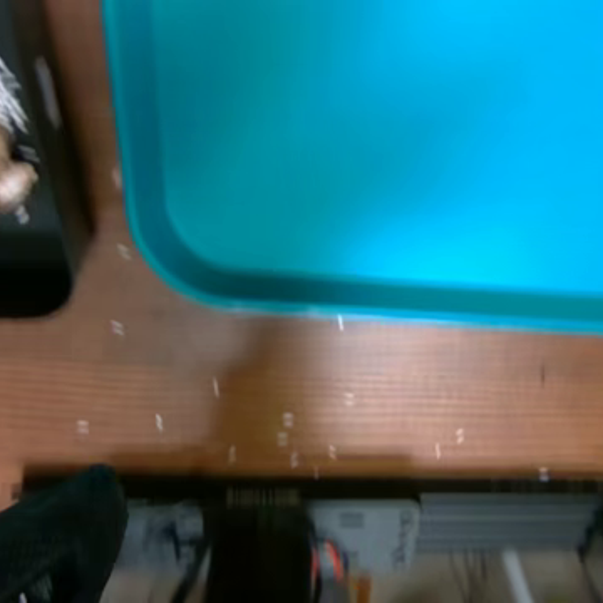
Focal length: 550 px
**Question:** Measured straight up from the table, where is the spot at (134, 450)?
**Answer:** 0.000 m

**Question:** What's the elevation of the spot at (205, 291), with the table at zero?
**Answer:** 0.016 m

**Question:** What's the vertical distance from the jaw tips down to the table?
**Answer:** 0.191 m

